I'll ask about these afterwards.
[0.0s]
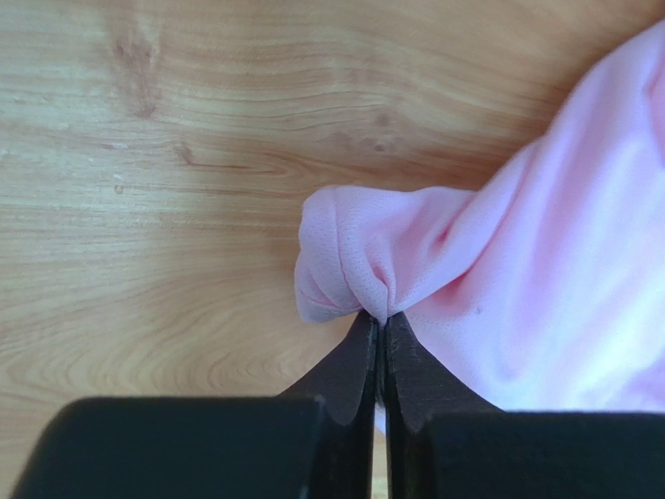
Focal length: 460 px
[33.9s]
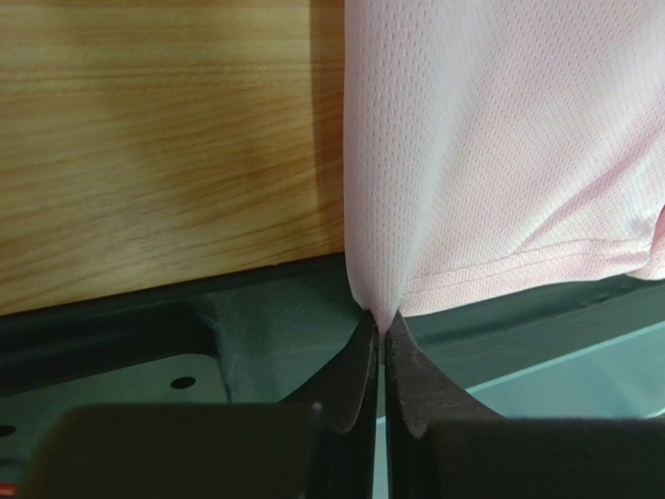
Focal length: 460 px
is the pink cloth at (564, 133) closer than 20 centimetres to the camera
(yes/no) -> Yes.
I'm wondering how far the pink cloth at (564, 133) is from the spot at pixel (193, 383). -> Approx. 12.0 centimetres.
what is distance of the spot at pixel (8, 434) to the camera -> Approx. 12.4 centimetres.
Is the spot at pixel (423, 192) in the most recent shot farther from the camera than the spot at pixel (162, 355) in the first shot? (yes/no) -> No.
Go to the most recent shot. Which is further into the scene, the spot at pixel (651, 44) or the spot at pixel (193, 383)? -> The spot at pixel (193, 383).
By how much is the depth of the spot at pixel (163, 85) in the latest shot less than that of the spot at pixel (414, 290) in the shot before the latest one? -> 7.8 centimetres.
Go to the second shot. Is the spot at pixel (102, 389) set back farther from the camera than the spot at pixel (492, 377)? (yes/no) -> No.
